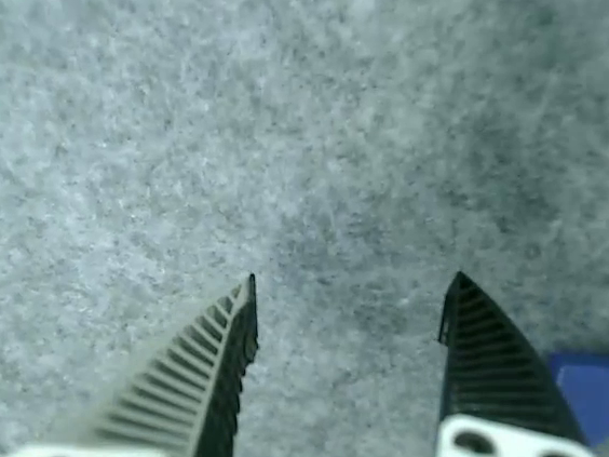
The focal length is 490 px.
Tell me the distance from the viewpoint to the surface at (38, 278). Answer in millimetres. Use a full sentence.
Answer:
The estimated depth of the surface at (38, 278) from the camera is 141 millimetres.
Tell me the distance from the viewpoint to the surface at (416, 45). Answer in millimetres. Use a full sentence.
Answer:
The estimated depth of the surface at (416, 45) from the camera is 126 millimetres.
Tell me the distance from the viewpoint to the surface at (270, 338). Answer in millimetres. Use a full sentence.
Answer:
The estimated depth of the surface at (270, 338) from the camera is 150 millimetres.
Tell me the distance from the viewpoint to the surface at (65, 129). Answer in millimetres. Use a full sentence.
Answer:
The estimated depth of the surface at (65, 129) from the camera is 129 millimetres.
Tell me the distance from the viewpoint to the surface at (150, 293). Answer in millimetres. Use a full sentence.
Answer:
The estimated depth of the surface at (150, 293) from the camera is 144 millimetres.
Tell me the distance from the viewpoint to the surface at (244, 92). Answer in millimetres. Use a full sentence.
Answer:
The estimated depth of the surface at (244, 92) from the camera is 128 millimetres.
